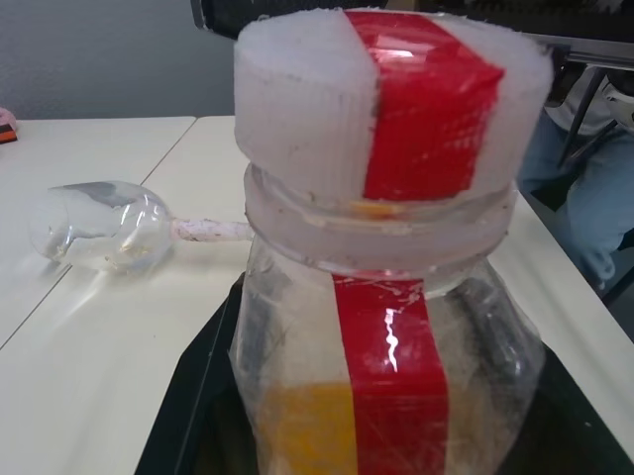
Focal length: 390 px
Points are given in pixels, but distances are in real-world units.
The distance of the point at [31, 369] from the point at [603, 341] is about 35.2 cm.
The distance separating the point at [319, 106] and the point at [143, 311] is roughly 25.0 cm.
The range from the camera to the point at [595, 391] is 21.2 cm.
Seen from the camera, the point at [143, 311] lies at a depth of 27.2 cm.
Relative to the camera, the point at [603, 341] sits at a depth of 23.8 cm.
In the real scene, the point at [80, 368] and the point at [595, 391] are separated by 29.8 cm, point to point.
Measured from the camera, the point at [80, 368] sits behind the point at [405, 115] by 17.0 cm.
